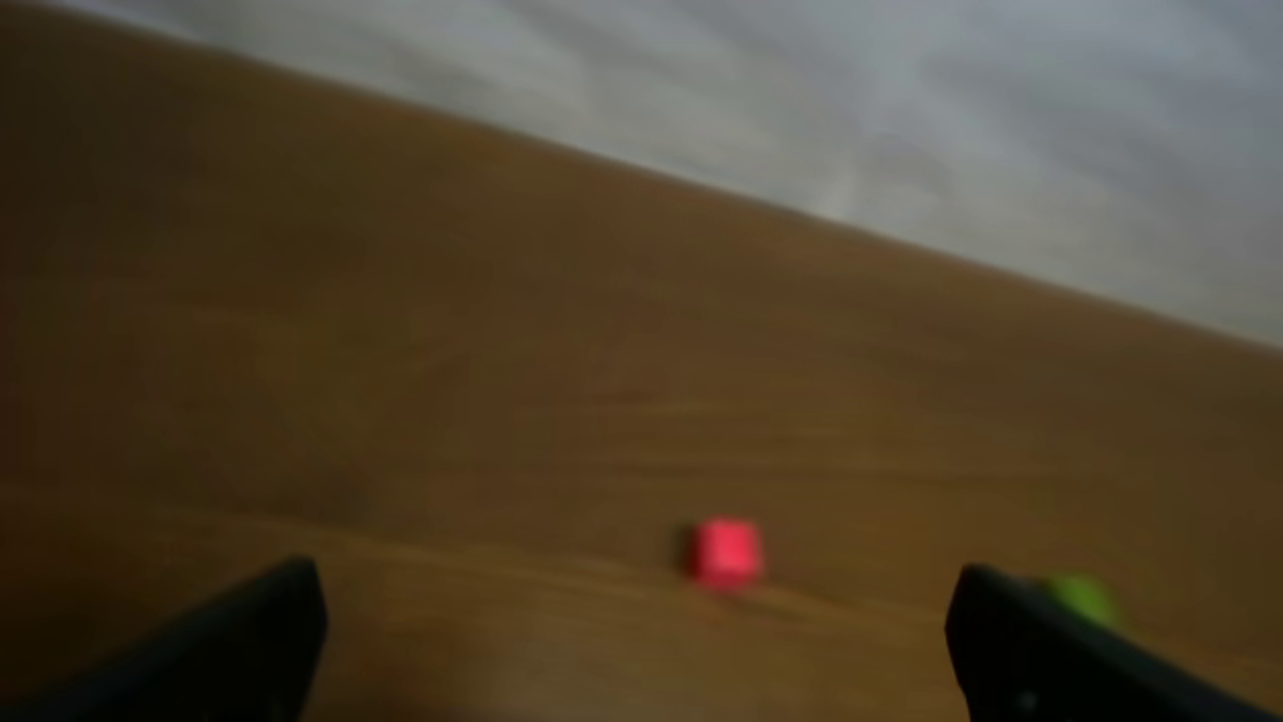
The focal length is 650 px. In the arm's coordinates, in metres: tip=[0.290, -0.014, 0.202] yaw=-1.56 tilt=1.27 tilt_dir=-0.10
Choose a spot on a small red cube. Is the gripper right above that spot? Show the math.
Small red cube: pixel (728, 548)
Where the gripper would land: below the image
Offset right in the image ≈ 0.102 m
Offset up in the image ≈ 0.122 m
Image right, in the arm's axes = (cos(yaw), sin(yaw)) = (cos(-1.56), sin(-1.56)) = (0.011, -1.000)
Image up, in the arm's axes = (-sin(yaw), cos(yaw)) = (1.000, 0.011)
Move = offset right · image right + offset up · image up = 0.102 · (0.011, -1.000) + 0.122 · (1.000, 0.011) = (0.123, -0.101) m
New position = tip + move = (0.290, -0.014) + (0.123, -0.101) = (0.413, -0.115) m
Distance to move = √(0.123² + (-0.101)²) = 0.159 m
Lined up (within 0.02 m)? 0.159 ≥ 0.02, so no
